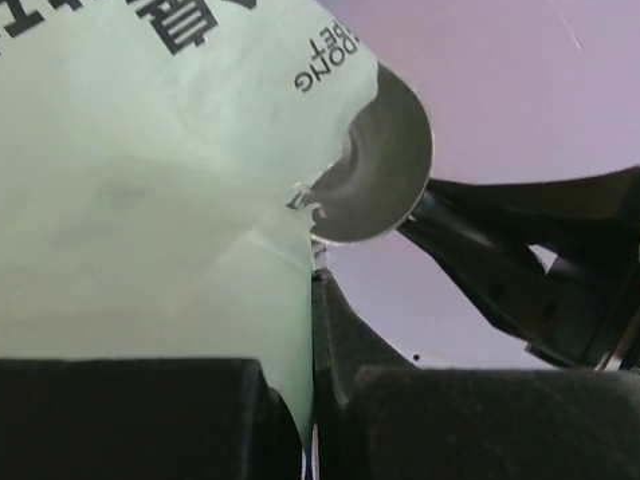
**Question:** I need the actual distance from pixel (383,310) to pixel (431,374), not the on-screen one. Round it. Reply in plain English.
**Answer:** Pixel (383,310) and pixel (431,374) are 75 centimeters apart.

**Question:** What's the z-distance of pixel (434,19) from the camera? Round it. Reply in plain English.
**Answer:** The image puts pixel (434,19) at a depth of 66 centimeters.

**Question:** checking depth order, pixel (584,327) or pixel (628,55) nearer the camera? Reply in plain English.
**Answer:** In the depth comparison of pixel (584,327) and pixel (628,55), the closer one is pixel (584,327).

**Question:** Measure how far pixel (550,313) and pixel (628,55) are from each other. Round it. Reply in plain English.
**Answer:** A straight line from pixel (550,313) to pixel (628,55) would be 56 centimeters long.

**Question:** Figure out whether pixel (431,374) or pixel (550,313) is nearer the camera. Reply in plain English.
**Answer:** Between pixel (550,313) and pixel (431,374), the lens is nearest to pixel (431,374).

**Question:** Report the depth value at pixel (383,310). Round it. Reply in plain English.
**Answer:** Seen from the camera, pixel (383,310) lies at a depth of 78 centimeters.

